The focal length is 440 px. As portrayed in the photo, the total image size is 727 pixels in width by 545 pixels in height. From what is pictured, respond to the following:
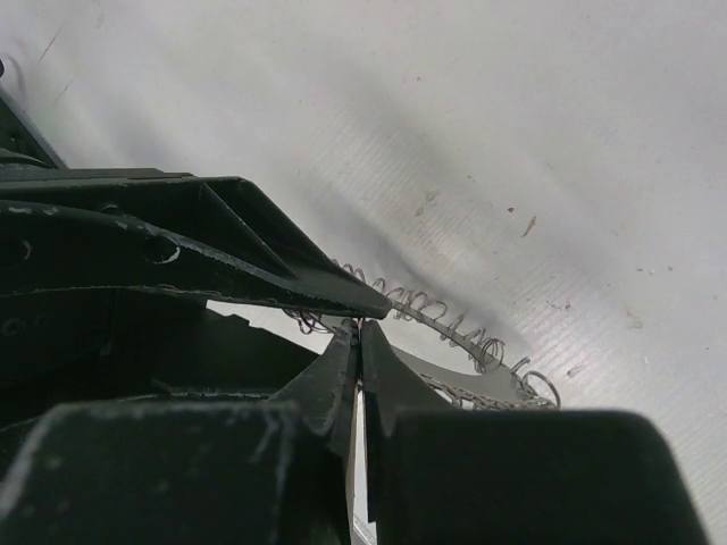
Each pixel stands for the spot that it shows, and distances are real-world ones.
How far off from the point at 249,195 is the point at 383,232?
15.4 centimetres

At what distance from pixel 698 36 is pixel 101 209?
327 mm

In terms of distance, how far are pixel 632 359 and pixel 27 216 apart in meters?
0.31

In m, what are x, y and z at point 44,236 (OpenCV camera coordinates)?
(-0.073, -0.009, 0.100)

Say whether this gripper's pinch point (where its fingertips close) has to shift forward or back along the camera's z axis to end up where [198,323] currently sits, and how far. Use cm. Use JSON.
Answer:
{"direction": "forward", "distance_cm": 2.8}

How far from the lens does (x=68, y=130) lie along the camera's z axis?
388 millimetres

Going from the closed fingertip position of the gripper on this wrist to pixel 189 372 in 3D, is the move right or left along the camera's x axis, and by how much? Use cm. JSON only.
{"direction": "left", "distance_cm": 5.8}

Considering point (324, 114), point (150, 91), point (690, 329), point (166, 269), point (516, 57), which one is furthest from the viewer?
point (150, 91)

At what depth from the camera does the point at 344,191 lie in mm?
321

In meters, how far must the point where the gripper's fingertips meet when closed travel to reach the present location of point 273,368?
0.04

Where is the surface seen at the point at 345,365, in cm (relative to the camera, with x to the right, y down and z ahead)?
(-0.4, 2.1, 10.2)

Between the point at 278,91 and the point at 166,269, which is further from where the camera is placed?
the point at 278,91

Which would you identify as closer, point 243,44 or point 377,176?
point 377,176

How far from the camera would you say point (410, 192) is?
308 mm

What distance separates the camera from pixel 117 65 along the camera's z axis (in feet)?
1.22

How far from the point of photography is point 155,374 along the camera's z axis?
145 mm

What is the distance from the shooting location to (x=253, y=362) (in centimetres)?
16.4

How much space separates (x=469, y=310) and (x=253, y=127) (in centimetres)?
21.2

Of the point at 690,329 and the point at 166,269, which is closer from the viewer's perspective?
the point at 166,269

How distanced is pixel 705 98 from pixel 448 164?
0.15 metres

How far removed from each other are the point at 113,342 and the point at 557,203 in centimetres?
25.8

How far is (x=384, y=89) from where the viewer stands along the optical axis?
0.31 meters

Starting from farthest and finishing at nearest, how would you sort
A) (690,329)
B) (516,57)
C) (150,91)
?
(150,91), (516,57), (690,329)

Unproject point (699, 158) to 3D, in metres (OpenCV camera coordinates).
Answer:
(0.199, -0.070, 0.261)

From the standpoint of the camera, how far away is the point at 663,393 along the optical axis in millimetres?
270

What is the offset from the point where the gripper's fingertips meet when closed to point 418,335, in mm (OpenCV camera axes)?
(39, 24, 160)

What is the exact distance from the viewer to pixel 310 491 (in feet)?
0.14
